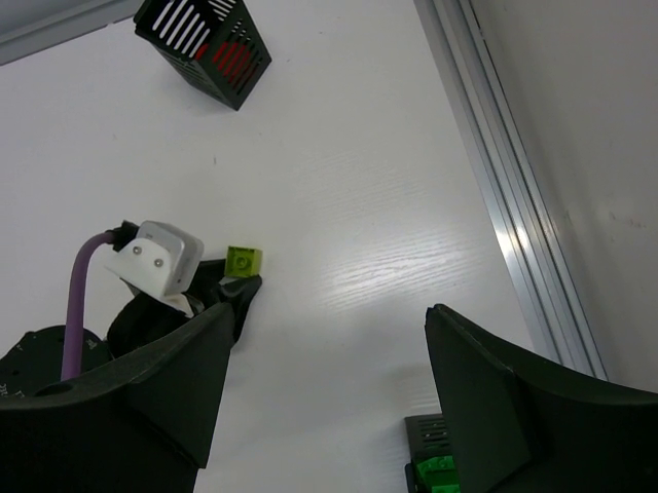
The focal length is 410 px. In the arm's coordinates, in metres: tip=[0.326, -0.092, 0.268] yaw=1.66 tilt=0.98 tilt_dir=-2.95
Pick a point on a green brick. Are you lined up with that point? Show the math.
Green brick: at (243, 261)
Going straight down, the gripper lands at: (372, 303)
Gap right in the image ≈ -0.137 m
Gap up in the image ≈ 0.045 m
Image right, in the arm's axes = (cos(yaw), sin(yaw)) = (cos(1.66), sin(1.66)) = (-0.089, 0.996)
Image up, in the arm's axes = (-sin(yaw), cos(yaw)) = (-0.996, -0.089)
Move = gap right × image right + gap up × image up = -0.137 × (-0.089, 0.996) + 0.045 × (-0.996, -0.089) = (-0.033, -0.140) m
Goal = tip + move = (0.326, -0.092) + (-0.033, -0.140) = (0.293, -0.232) m
Length of the move = √((-0.033)² + (-0.140)²) = 0.144 m
Lined up (within 0.02 m)? 0.144 ≥ 0.02, so no
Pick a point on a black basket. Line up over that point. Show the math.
Black basket: at (218, 69)
Going straight down, the gripper lands at: (372, 303)
Gap right in the image ≈ -0.143 m
Gap up in the image ≈ 0.231 m
Image right, in the arm's axes = (cos(yaw), sin(yaw)) = (cos(1.66), sin(1.66)) = (-0.089, 0.996)
Image up, in the arm's axes = (-sin(yaw), cos(yaw)) = (-0.996, -0.089)
Move = gap right × image right + gap up × image up = -0.143 × (-0.089, 0.996) + 0.231 × (-0.996, -0.089) = (-0.217, -0.163) m
Goal = tip + move = (0.326, -0.092) + (-0.217, -0.163) = (0.109, -0.255) m
Length of the move = √((-0.217)² + (-0.163)²) = 0.271 m
Lined up before the move (within 0.02 m)? 0.271 ≥ 0.02, so no
